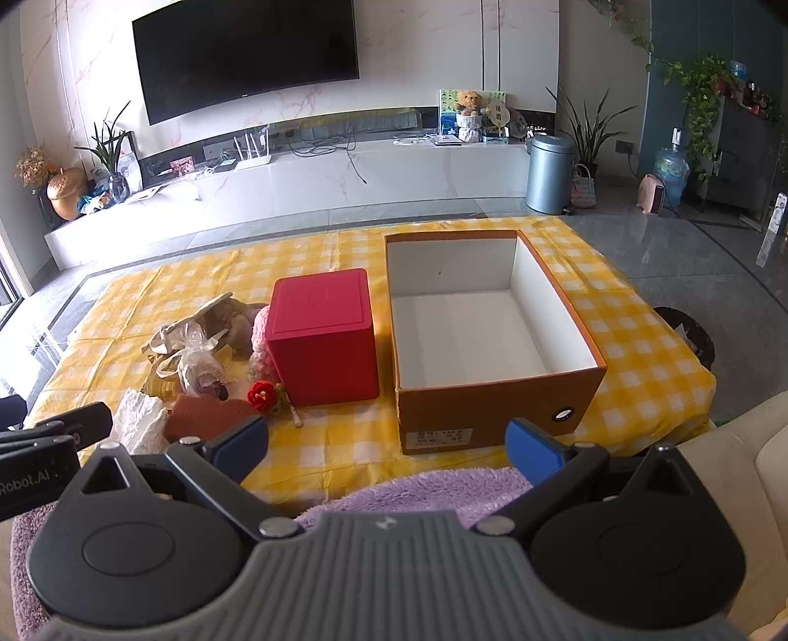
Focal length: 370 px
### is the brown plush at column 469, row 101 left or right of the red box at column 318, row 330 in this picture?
Right

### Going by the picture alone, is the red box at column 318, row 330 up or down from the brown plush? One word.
Down

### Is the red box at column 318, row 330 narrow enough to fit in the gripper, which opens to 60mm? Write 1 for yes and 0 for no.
0

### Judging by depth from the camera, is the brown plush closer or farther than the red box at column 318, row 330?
Farther

